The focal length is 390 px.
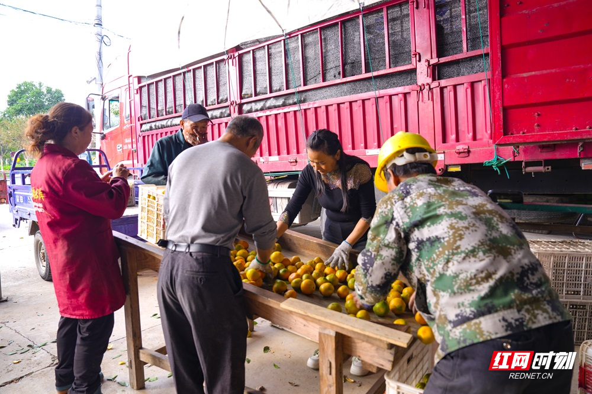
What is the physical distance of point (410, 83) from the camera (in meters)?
5.34

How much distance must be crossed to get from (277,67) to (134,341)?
5.02 m

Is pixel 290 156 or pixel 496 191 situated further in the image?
pixel 290 156

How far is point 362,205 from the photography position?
3.43 m

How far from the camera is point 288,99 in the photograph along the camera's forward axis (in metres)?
6.73

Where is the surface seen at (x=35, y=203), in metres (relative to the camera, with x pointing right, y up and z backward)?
(-1.79, -0.04, -2.71)

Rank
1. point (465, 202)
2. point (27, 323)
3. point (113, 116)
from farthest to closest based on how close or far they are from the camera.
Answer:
point (113, 116) > point (27, 323) > point (465, 202)

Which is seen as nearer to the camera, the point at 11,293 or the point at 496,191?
the point at 496,191

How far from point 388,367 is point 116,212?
2.03 m

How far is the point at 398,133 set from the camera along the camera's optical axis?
1.79 meters

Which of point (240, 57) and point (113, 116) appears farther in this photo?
point (113, 116)

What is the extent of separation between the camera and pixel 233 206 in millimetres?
2230

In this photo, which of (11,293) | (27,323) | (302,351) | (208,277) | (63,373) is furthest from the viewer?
(11,293)

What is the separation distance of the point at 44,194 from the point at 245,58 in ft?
17.4

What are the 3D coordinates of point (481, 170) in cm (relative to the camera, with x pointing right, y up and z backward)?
(276, 40, -589)

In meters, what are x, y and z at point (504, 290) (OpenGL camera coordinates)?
(0.74, -0.33, -1.39)

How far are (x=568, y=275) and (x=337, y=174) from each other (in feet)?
7.80

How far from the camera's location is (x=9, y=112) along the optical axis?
37906 mm

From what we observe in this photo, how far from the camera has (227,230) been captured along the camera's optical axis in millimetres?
2232

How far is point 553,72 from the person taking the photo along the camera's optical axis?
3961 millimetres

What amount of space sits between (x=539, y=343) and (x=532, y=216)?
562 cm

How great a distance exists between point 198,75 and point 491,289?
782 centimetres

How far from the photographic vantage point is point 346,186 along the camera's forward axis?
345 cm
